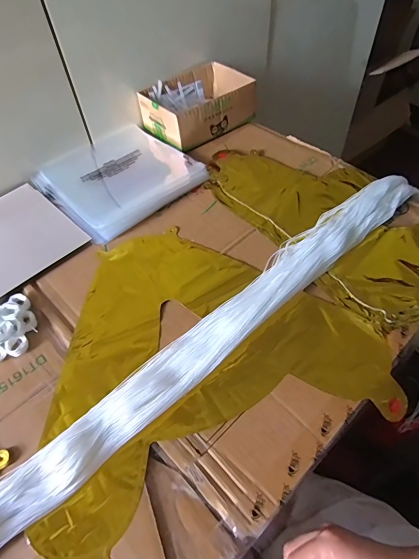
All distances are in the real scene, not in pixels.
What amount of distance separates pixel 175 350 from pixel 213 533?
6.83 inches

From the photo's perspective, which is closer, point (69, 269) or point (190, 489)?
point (190, 489)

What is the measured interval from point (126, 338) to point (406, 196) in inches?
18.45

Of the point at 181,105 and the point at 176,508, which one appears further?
the point at 181,105

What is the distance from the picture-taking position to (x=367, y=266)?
483mm

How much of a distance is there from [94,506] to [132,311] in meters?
0.207

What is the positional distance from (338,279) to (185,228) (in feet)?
0.746

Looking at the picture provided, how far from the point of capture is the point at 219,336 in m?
0.406

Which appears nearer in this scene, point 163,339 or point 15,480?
point 15,480

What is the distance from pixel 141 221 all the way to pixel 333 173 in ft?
1.068

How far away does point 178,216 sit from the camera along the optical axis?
0.555 meters

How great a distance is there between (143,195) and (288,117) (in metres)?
0.979

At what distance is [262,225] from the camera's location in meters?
0.528

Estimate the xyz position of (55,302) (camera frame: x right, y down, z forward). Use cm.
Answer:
(-19.8, 3.0, 46.6)

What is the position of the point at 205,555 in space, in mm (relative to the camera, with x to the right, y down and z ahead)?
(-3, 239, 309)

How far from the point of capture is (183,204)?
1.883ft

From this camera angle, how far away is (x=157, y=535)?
315 mm

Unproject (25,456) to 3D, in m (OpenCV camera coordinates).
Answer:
(-0.181, 0.174, 0.354)

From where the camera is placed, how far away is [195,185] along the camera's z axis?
1.945 ft

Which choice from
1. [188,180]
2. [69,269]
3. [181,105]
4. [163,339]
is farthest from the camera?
[181,105]

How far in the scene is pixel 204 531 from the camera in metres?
0.319

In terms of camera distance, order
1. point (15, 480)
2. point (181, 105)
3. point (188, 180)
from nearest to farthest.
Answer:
1. point (15, 480)
2. point (188, 180)
3. point (181, 105)

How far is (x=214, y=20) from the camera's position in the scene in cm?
72.5
